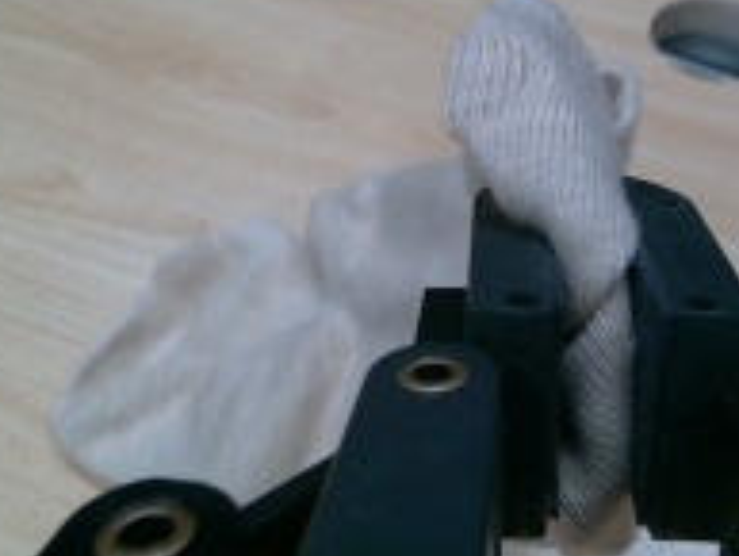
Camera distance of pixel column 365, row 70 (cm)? 29.4 cm.
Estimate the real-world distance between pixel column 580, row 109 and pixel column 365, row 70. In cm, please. 20.1 cm.
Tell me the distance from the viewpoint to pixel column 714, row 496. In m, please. 0.080 m.
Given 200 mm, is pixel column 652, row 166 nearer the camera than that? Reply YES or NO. NO.
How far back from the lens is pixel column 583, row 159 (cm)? 9.6 cm.
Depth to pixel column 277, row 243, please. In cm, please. 24.4 cm.
